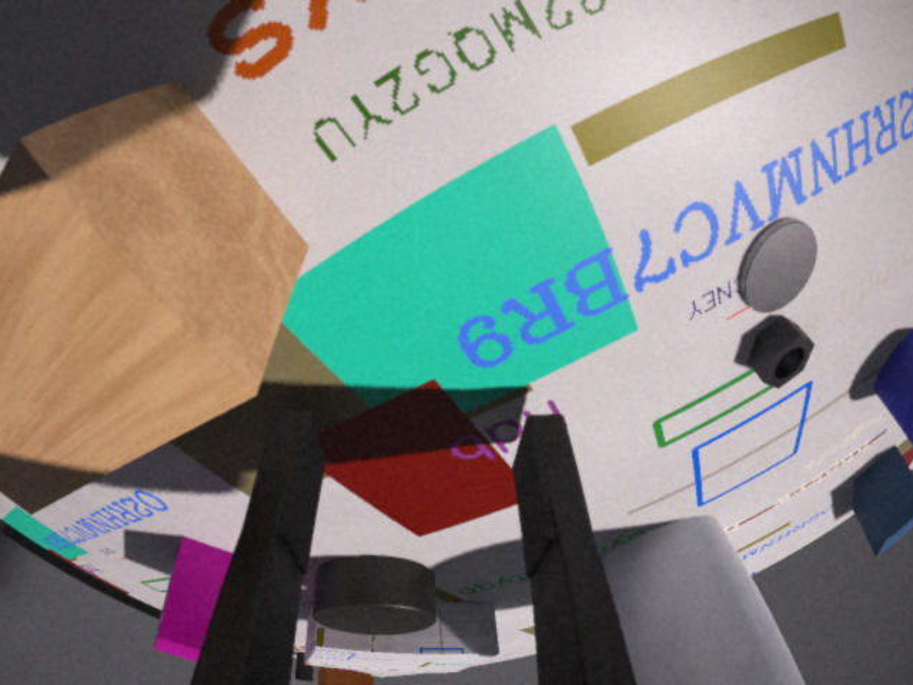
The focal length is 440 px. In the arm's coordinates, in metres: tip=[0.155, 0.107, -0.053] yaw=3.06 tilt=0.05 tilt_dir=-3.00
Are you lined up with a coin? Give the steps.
Coin: at (779, 266)
Spot straight below the gripper: (418, 418)
Gap right in the picture ≈ 0.080 m
Gap up in the picture ≈ 0.045 m
Picture right, in the arm's axes = (cos(yaw), sin(yaw)) = (cos(3.06), sin(3.06)) = (-0.997, 0.082)
Picture up, in the arm's axes = (-sin(yaw), cos(yaw)) = (-0.082, -0.997)
Move = gap right × picture right + gap up × picture up = 0.080 × (-0.997, 0.082) + 0.045 × (-0.082, -0.997) = (-0.083, -0.038) m
Goal = tip + move = (0.155, 0.107) + (-0.083, -0.038) = (0.072, 0.069) m
Length of the move = √((-0.083)² + (-0.038)²) = 0.091 m
Lined up (within 0.02 m)? 0.091 ≥ 0.02, so no
